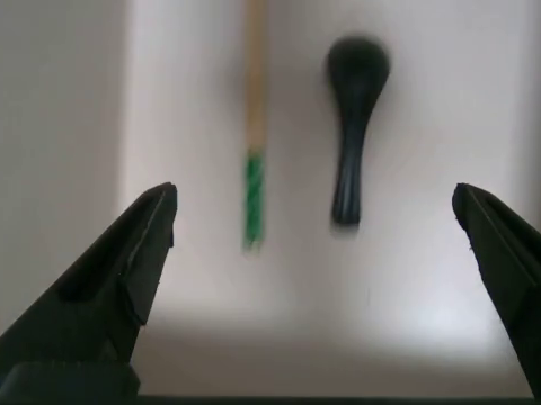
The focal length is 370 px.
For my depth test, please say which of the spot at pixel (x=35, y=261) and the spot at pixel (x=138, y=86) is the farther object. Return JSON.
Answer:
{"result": "spot at pixel (x=138, y=86)"}
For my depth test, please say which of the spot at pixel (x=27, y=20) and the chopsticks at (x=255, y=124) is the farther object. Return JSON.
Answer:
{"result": "chopsticks at (x=255, y=124)"}
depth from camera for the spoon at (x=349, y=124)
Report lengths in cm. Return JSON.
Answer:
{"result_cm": 25.0}
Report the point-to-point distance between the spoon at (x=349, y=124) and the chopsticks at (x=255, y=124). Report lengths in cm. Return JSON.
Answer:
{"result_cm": 7.1}
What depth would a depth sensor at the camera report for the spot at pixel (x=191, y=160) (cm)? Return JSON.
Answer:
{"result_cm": 28.8}
